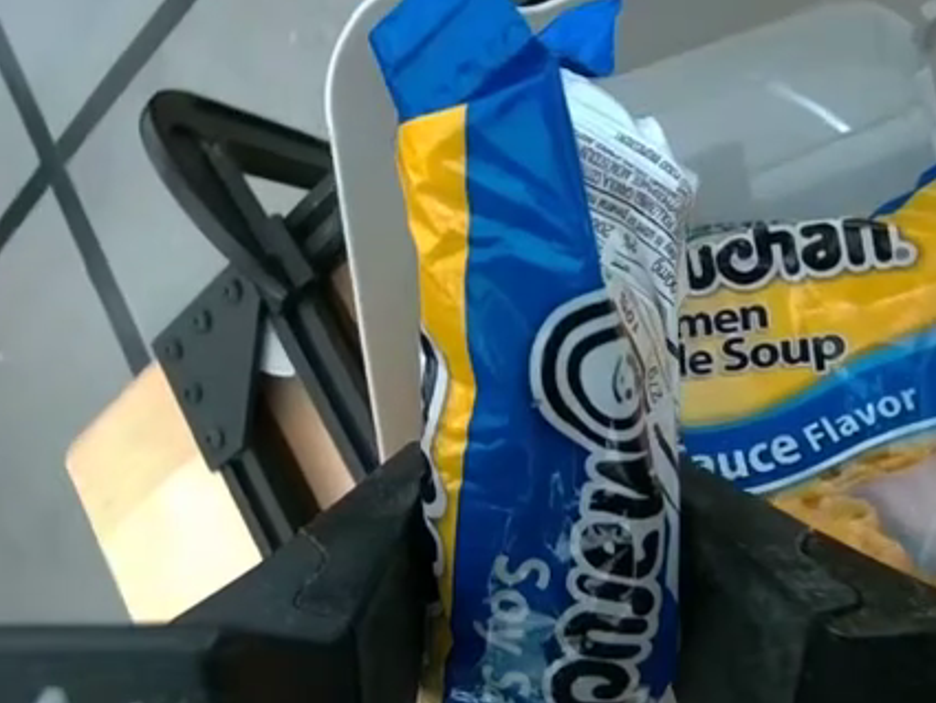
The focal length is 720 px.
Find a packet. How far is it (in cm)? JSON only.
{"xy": [549, 190], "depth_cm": 7.4}
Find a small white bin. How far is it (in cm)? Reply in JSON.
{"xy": [813, 56], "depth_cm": 18.8}
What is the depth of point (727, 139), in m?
0.194
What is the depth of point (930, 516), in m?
0.150
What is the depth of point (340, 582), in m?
0.062
